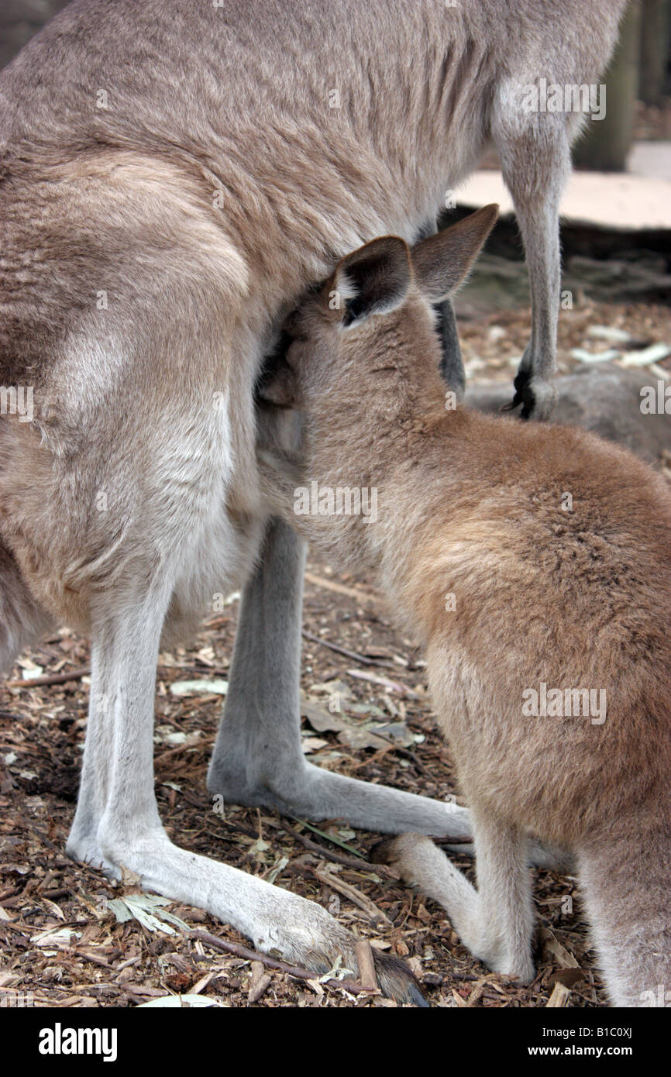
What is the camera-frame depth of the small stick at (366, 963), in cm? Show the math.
Edge pixels: (361, 939), (370, 990)
True size parallel to the image plane ~ 12.5 cm
Apparent size = sqrt((370 - 361)**2 + (990 - 939)**2) = 52 px
Focal length ~ 1120 px
Distance = focal length * true size / apparent size = 1120 * 12.5 / 52 = 269.2 cm
